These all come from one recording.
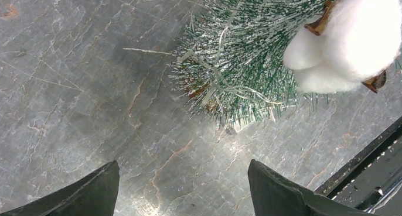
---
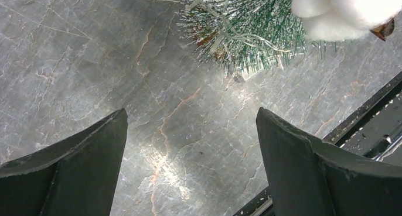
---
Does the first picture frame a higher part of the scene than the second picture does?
yes

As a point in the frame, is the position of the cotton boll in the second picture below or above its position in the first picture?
above

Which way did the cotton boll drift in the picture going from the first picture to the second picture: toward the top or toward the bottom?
toward the top

